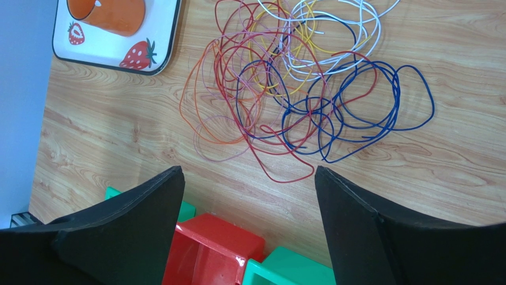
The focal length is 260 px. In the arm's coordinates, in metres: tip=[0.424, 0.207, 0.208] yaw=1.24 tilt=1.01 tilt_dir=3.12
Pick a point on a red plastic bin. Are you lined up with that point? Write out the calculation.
Red plastic bin: pixel (213, 246)
Spot straight below the gripper: (315, 162)
Gap right in the image ≈ -0.101 m
Gap up in the image ≈ -0.094 m
Image right, in the arm's axes = (cos(yaw), sin(yaw)) = (cos(1.24), sin(1.24)) = (0.325, 0.946)
Image up, in the arm's axes = (-sin(yaw), cos(yaw)) = (-0.946, 0.325)
Move = gap right * image right + gap up * image up = -0.101 * (0.325, 0.946) + (-0.094) * (-0.946, 0.325) = (0.056, -0.126) m
Target = tip + move = (0.424, 0.207) + (0.056, -0.126) = (0.480, 0.081) m
Distance to move = sqrt(0.056^2 + (-0.126)^2) = 0.138 m
Lined up (within 0.02 m)? 0.138 >= 0.02, so no
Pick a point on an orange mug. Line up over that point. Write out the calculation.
Orange mug: pixel (115, 15)
Spot straight below the gripper: (315, 162)
Gap right in the image ≈ -0.300 m
Gap up in the image ≈ 0.236 m
Image right, in the arm's axes = (cos(yaw), sin(yaw)) = (cos(1.24), sin(1.24)) = (0.325, 0.946)
Image up, in the arm's axes = (-sin(yaw), cos(yaw)) = (-0.946, 0.325)
Move = gap right * image right + gap up * image up = -0.300 * (0.325, 0.946) + 0.236 * (-0.946, 0.325) = (-0.321, -0.207) m
Target = tip + move = (0.424, 0.207) + (-0.321, -0.207) = (0.103, 0.000) m
Distance to move = sqrt((-0.321)^2 + (-0.207)^2) = 0.382 m
Lined up already (within 0.02 m)? 0.382 >= 0.02, so no
